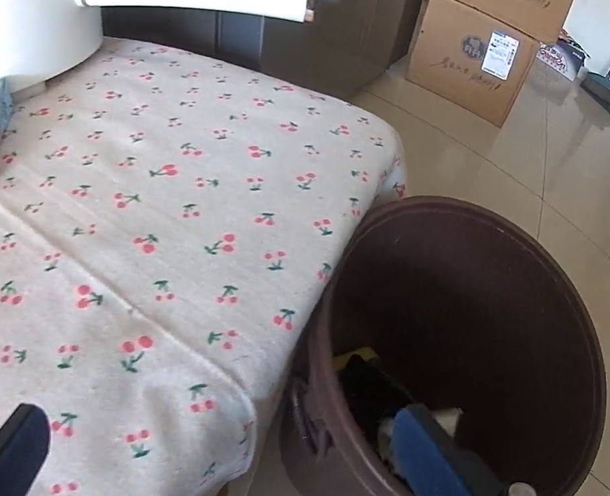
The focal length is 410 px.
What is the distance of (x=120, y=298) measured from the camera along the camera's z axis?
0.182 m

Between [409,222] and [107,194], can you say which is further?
[409,222]

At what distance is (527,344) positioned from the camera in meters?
0.351

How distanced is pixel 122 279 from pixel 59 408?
0.241ft

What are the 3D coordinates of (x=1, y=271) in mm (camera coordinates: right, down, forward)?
(-164, 9, 178)

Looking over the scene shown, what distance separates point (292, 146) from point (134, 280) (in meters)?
0.154

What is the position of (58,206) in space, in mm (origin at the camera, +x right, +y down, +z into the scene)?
(-147, -29, 216)

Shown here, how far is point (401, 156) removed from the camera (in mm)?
343

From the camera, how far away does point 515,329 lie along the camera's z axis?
362mm

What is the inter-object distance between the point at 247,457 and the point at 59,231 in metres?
0.173

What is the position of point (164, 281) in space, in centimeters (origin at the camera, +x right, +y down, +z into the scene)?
(-7.0, 1.6, 19.5)

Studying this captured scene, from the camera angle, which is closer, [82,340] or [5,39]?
[82,340]

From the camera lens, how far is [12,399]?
13.6cm

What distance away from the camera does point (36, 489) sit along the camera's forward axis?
0.380 feet

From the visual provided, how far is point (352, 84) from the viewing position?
0.854 meters

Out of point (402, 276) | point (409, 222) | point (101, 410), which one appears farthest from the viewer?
point (402, 276)

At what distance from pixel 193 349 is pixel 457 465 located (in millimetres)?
128

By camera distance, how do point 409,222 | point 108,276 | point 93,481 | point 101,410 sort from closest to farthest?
point 93,481
point 101,410
point 108,276
point 409,222

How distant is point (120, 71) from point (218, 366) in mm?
314

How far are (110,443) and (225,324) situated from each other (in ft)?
0.249

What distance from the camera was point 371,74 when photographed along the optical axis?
0.947 metres

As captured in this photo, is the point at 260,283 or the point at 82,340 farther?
the point at 260,283

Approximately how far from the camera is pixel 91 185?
9.14 inches
